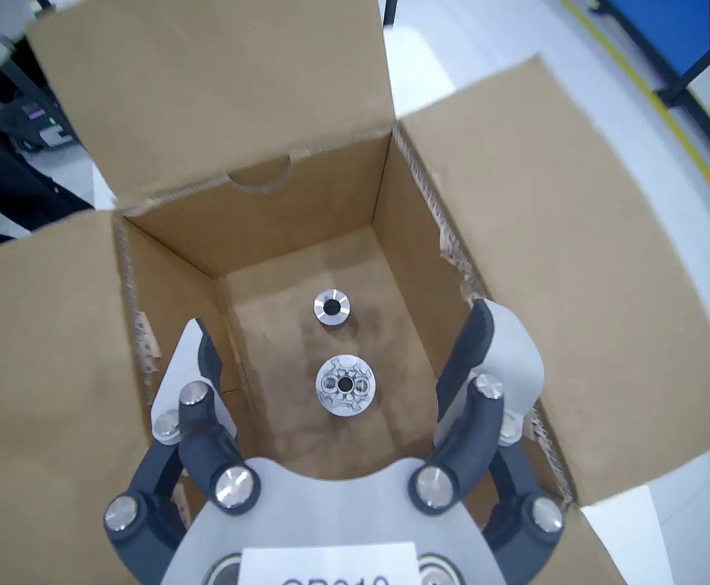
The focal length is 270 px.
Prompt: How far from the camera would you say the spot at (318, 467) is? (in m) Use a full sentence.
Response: The spot at (318, 467) is at a depth of 0.295 metres.

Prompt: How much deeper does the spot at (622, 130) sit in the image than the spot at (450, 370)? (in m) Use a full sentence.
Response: The extra depth of the spot at (622, 130) over the spot at (450, 370) is 1.098 metres.

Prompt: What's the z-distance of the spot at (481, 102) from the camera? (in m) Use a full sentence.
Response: From the viewpoint of this photo, the spot at (481, 102) is 0.203 metres away.

